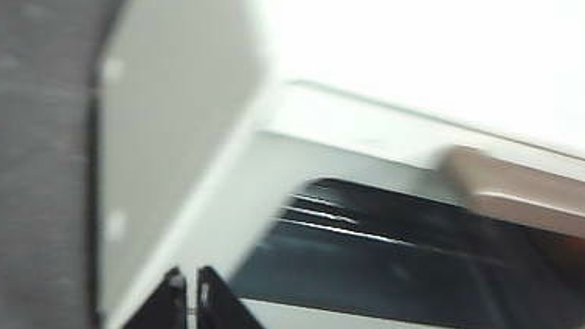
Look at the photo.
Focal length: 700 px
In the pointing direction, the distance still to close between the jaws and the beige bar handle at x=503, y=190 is 122 millimeters.
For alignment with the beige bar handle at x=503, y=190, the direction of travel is right.
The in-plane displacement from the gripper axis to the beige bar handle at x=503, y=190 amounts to 109 millimeters to the right and 40 millimeters down.
